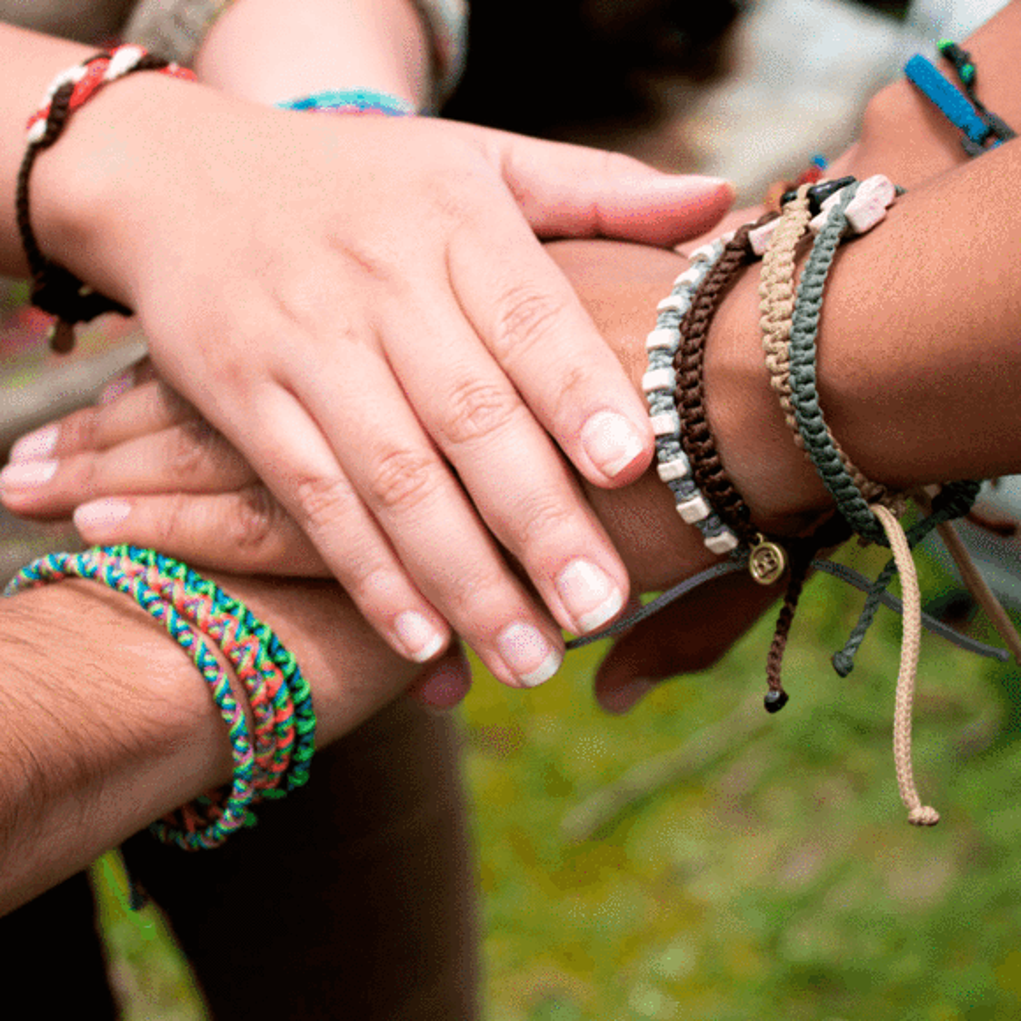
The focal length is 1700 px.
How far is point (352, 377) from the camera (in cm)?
33.2
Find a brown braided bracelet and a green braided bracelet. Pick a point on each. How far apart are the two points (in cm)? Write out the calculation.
Brown braided bracelet: at (717, 474), depth: about 31.7 cm
Green braided bracelet: at (808, 384), depth: about 29.5 cm
Gap in the image plane: about 2.0 cm
Depth gap = 31.7 - 29.5 = 2.2 cm
Straight-line distance = sqrt(gap in the image plane^2 + depth gap^2) = sqrt(2.0^2 + 2.2^2) = 3.0 cm
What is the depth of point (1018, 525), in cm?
43.8
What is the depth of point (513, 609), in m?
0.33
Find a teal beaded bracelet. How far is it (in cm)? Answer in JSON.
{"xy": [203, 662], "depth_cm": 33.1}
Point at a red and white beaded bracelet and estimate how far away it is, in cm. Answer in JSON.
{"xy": [43, 138], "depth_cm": 36.6}
